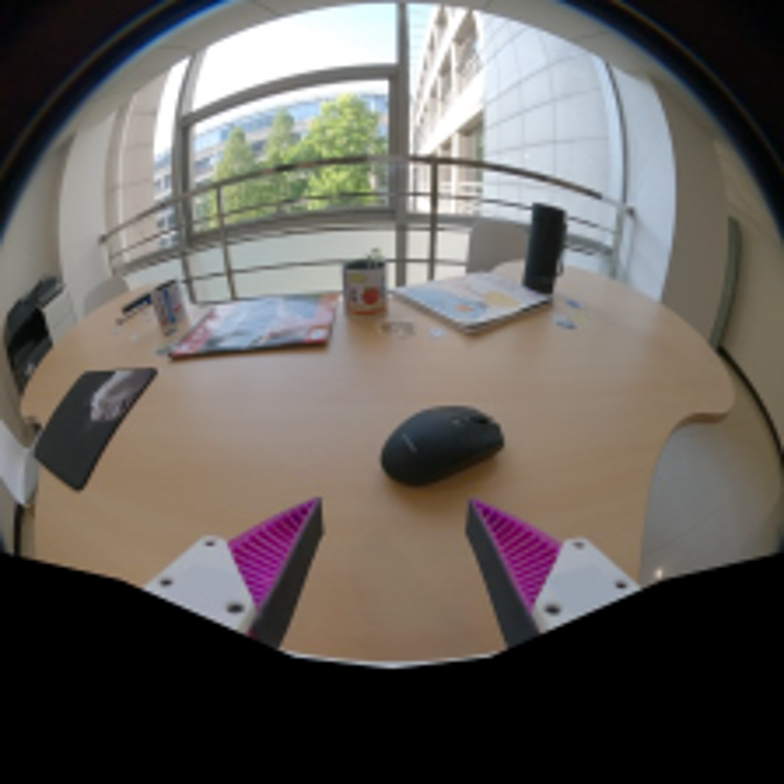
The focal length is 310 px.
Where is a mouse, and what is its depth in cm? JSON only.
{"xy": [432, 446], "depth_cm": 23.2}
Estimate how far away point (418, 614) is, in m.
0.158
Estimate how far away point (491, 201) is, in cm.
145.3
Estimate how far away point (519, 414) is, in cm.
30.8
